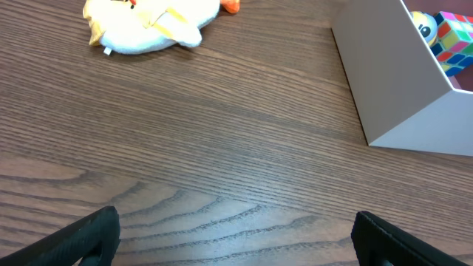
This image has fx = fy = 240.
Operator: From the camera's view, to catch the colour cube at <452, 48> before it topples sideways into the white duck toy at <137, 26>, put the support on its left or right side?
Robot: Left.
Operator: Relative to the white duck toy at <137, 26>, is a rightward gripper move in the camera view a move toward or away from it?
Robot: Away from.
